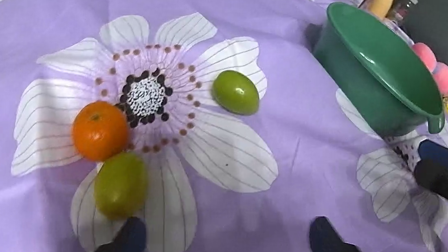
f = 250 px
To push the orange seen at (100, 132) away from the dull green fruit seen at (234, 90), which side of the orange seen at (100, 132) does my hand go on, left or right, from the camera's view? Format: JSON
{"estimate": "right"}
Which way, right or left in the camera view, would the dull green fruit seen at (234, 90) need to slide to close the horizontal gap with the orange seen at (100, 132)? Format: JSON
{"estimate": "left"}
